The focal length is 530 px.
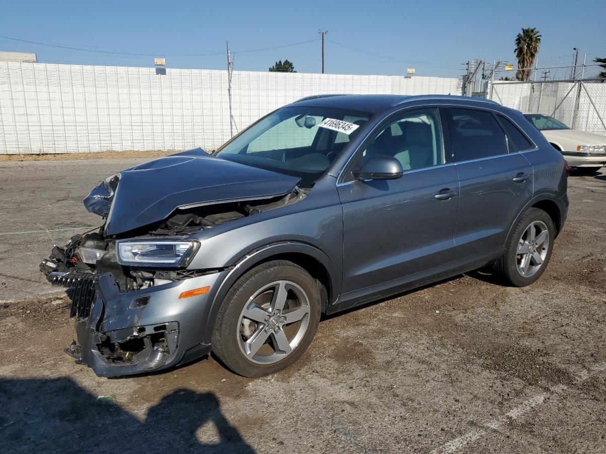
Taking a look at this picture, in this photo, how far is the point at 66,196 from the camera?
32.3 feet

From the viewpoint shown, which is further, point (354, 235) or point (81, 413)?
point (354, 235)

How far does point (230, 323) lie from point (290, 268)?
54 centimetres

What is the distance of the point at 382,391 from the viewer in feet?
11.1

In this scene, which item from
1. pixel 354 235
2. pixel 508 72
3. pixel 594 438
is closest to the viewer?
pixel 594 438

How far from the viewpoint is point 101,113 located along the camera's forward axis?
17941 mm

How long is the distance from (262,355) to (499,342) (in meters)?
1.90

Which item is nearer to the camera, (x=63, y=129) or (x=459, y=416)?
(x=459, y=416)

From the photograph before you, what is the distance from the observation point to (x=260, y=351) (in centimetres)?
363

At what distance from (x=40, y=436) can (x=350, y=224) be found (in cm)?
229

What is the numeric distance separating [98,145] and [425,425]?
17454mm

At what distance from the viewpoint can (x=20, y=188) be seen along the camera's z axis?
1076 cm

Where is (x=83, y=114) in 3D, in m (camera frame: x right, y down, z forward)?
(-7.37, -3.78, 17.71)

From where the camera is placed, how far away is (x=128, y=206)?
3457 millimetres

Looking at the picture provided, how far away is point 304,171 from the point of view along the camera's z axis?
155 inches

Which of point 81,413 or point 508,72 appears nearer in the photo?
point 81,413

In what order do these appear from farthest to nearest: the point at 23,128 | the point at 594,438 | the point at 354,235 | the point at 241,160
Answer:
the point at 23,128, the point at 241,160, the point at 354,235, the point at 594,438

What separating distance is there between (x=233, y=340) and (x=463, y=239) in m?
2.27

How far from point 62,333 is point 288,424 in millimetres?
2157

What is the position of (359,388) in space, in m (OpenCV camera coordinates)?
(0.37, 1.05, 3.42)

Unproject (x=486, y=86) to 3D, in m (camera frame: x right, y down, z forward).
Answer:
(7.55, -5.81, 21.67)

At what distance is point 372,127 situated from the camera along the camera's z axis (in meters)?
4.01

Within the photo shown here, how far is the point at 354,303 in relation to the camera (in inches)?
157
